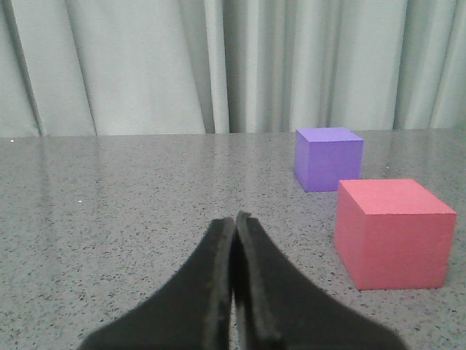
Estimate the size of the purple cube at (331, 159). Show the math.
Actual size ~ 7.8 cm
Edges: (295, 159), (361, 159)
Size in pixels = 361 - 295 = 66 px
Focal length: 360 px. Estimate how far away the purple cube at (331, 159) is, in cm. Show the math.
Distance from the camera = focal length * actual size / size in pixels = 360 * 7.8 / 66 = 42.5 cm
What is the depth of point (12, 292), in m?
0.25
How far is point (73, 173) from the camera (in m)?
0.47
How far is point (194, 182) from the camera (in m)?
0.44
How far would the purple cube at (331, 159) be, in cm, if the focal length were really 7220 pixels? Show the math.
Distance from the camera = focal length * actual size / size in pixels = 7220 * 7.8 / 66 = 853.3 cm
